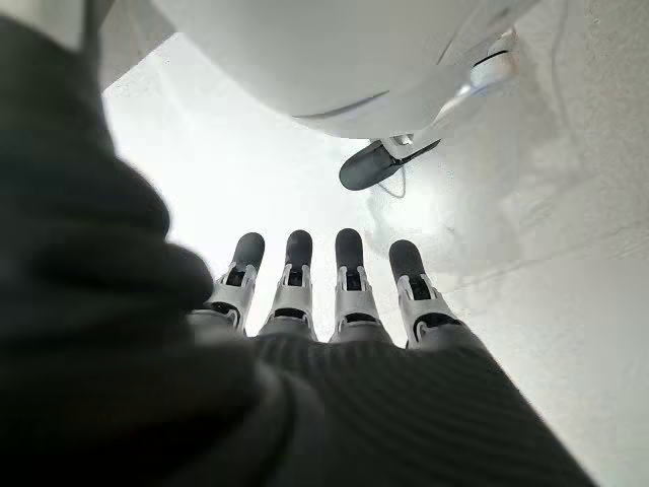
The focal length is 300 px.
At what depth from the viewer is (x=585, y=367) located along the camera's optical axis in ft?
1.229

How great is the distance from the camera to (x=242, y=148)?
1.556ft

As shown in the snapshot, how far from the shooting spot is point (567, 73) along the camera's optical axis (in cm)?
35.4

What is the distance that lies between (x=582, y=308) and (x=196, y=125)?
1.970 feet

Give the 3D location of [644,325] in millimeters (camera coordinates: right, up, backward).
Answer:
(422, -97, -354)

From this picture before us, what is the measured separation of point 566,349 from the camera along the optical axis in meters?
0.379

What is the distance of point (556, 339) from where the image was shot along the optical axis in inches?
14.98

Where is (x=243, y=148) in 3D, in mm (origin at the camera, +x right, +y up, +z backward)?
(-85, 153, -474)

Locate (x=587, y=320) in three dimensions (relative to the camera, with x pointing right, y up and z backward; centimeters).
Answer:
(36.1, -9.3, -37.2)

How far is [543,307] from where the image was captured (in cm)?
38.2

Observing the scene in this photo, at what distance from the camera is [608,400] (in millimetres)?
370

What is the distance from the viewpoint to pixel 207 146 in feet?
1.600

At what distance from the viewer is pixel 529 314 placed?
38.6cm
